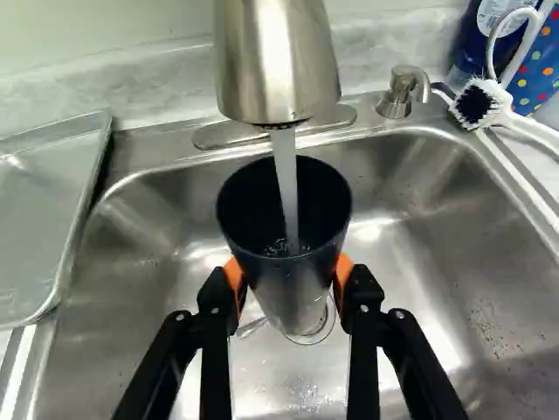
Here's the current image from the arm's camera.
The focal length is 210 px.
Q1. Point to a sink.
A1. <445, 289>

Q2. The surface at <431, 192> to the faucet at <275, 61>, how far? [millimetres]
A2. 385 mm.

